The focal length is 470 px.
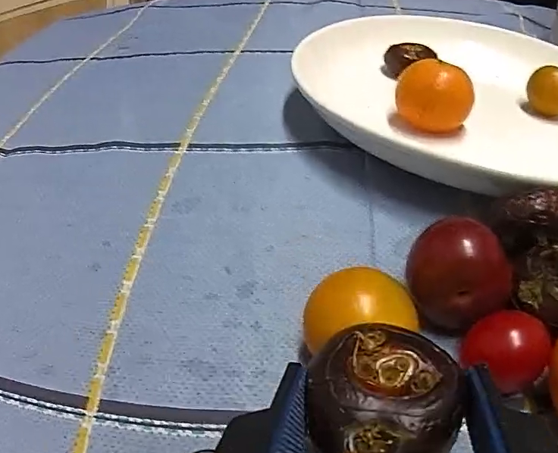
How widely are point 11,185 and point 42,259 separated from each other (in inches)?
3.30

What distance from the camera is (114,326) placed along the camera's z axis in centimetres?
17.8

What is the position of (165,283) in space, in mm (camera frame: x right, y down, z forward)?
(-49, 23, 193)

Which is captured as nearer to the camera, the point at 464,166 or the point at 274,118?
the point at 464,166

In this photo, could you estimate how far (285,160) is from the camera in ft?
0.843

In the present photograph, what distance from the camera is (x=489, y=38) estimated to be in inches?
13.98

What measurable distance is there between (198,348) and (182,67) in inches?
10.91

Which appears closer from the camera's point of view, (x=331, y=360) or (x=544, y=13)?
(x=331, y=360)

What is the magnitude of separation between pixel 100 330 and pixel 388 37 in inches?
12.05

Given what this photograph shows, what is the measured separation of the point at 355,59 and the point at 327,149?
4.22 inches

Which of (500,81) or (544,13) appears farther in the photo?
(544,13)

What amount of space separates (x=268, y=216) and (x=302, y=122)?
0.093m

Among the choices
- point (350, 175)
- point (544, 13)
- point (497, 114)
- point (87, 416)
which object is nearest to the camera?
point (87, 416)

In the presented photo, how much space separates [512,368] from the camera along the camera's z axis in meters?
0.128

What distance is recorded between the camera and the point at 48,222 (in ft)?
0.758

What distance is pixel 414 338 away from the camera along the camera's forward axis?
0.113m

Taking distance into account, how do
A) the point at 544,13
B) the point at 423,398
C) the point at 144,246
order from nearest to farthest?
the point at 423,398 < the point at 144,246 < the point at 544,13

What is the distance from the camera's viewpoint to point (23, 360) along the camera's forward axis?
16.7cm

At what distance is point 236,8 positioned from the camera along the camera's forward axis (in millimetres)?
512

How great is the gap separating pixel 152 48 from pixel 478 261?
386 mm

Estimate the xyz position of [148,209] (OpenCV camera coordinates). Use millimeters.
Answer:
(-67, -9, 232)

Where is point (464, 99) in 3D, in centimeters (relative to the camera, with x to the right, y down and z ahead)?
(10.0, -7.3, 23.9)

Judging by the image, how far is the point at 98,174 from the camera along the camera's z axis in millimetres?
260
